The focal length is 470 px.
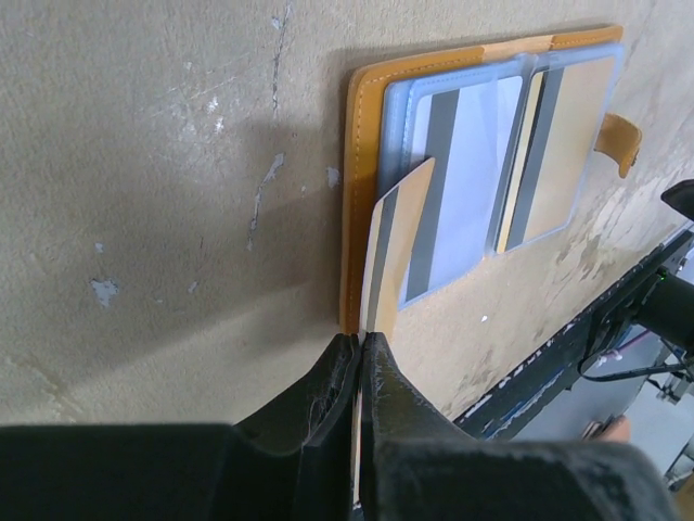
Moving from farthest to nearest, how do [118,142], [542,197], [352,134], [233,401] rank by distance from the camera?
[542,197] > [233,401] > [352,134] > [118,142]

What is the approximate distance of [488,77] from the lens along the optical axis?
0.154 meters

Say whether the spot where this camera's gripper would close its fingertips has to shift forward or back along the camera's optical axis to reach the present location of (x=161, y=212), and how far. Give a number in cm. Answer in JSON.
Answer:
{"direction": "back", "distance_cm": 2.8}

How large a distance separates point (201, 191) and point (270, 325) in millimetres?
58

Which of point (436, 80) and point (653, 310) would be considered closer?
point (436, 80)

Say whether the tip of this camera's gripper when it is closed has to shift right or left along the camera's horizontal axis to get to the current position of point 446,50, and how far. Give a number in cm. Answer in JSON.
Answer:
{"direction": "right", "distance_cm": 2.8}

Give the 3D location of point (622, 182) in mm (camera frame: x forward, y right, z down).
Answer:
(309, 193, -54)

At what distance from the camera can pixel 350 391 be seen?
96 millimetres

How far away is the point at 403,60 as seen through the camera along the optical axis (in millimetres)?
138

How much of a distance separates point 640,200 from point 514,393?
0.188 meters

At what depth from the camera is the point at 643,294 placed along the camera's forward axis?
0.453 m

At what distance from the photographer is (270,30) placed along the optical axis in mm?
114

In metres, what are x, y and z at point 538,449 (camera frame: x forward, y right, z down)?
(0.031, 0.013, 0.013)

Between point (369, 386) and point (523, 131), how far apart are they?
13.3 cm

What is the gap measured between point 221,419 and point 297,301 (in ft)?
0.172

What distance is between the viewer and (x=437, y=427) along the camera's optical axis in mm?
76

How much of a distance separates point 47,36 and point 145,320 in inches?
2.83

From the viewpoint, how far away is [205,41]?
10.7 cm

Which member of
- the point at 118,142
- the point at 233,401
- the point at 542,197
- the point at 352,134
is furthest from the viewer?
the point at 542,197

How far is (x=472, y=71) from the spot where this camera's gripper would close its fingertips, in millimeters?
95

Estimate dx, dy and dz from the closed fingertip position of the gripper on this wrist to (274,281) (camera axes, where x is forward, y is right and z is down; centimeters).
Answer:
(0.7, -2.8, -2.0)

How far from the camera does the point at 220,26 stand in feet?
0.351

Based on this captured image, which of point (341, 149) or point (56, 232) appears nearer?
point (56, 232)

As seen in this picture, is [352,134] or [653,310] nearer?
[352,134]

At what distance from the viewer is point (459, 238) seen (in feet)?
0.630

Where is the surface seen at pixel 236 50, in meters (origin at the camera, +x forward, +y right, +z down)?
(0.111, -0.026, -0.049)

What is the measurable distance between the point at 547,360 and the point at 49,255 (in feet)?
1.261
